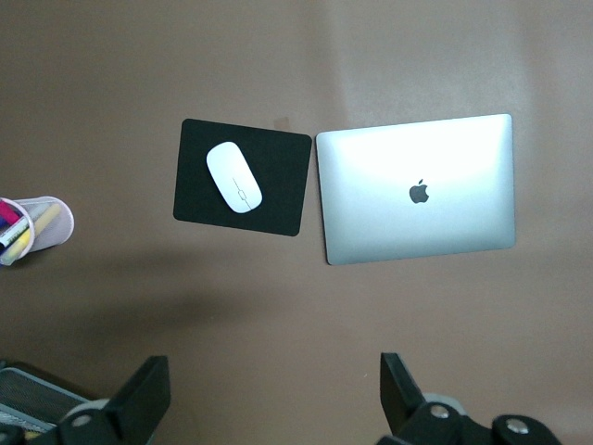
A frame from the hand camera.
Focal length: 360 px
**Kindly provide the distance between the surface at (253, 231) and the surface at (19, 280).
(A) 40.5 centimeters
(B) 58.2 centimeters**
(A) 40.5 centimeters

**please estimate depth for the surface at (552, 194)
(A) 56.7 centimeters
(B) 337.8 centimeters
(C) 186.3 centimeters
(D) 102.8 centimeters**
(A) 56.7 centimeters

**What distance separates the surface at (95, 425) from the camera?
(A) 10.1 centimeters
(B) 5.1 centimeters**
(A) 10.1 centimeters

**Measure the straight-line distance from the surface at (95, 425) to the surface at (552, 194).
(A) 66.4 centimeters
(B) 23.8 centimeters
(C) 39.7 centimeters**
(A) 66.4 centimeters

**How far into the scene is the surface at (253, 231), counting from the camera?
(A) 35.6 centimeters
(B) 58.2 centimeters**
(B) 58.2 centimeters

